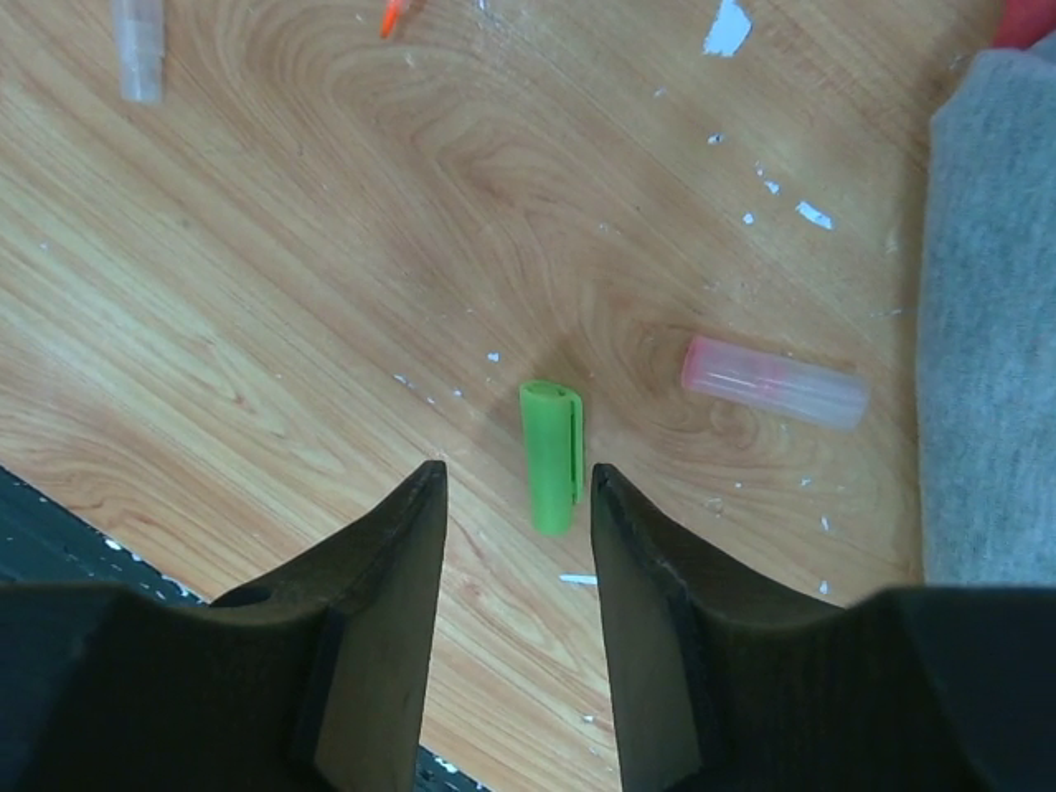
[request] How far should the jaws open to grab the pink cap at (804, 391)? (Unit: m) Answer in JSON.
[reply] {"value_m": 0.013}
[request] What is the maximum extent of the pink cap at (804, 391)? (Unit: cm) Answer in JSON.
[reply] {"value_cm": 4.0}
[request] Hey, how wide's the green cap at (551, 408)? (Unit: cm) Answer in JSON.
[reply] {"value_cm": 1.4}
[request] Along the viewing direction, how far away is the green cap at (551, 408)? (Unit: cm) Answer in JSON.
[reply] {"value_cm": 15.3}
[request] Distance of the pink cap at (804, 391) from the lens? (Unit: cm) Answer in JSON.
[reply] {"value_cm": 14.0}
